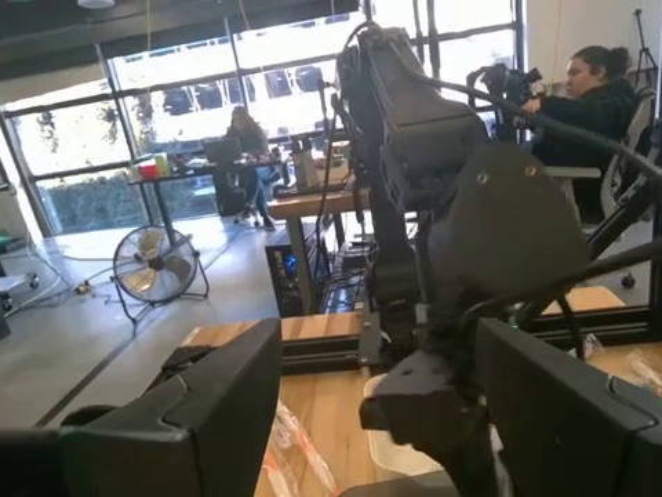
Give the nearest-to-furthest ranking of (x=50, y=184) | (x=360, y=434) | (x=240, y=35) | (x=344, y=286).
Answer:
(x=360, y=434)
(x=344, y=286)
(x=240, y=35)
(x=50, y=184)

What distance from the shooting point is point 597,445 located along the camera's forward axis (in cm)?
6.2

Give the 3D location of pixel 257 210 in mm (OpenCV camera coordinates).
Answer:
(-733, -379, 4505)

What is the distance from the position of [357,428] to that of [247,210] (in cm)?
411.1

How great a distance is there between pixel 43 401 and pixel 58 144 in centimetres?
328.5

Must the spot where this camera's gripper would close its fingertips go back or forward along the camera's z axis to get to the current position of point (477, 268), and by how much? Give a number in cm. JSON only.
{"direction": "forward", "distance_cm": 9.4}

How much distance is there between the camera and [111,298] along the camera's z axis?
3.769m

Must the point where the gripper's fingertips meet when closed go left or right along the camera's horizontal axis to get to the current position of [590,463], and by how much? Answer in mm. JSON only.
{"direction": "right", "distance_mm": 25}

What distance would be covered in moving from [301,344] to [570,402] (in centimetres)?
68.9

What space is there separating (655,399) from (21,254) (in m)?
5.678

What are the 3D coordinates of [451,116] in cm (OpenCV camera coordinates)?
(8.3, -9.0, 30.4)

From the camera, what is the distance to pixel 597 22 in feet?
11.515

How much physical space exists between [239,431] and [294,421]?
526mm

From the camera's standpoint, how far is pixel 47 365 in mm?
2813

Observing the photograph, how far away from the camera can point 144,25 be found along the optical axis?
14.206ft

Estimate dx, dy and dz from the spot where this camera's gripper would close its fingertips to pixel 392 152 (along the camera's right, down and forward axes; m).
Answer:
(0.028, -0.085, 0.193)

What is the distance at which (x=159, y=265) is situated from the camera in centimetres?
339.8

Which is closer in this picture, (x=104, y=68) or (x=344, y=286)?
(x=344, y=286)

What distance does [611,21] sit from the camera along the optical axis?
3.492 meters

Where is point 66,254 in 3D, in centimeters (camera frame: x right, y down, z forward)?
(-268.6, 6.3, 461.1)

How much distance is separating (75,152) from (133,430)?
5481mm

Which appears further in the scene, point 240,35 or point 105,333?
point 240,35

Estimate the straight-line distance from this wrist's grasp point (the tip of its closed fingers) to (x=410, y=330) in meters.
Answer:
0.543

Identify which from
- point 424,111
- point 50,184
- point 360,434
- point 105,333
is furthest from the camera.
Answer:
point 50,184

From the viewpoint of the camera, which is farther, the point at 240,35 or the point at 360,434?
the point at 240,35

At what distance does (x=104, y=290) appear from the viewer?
3.986m

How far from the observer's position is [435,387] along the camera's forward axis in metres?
0.223
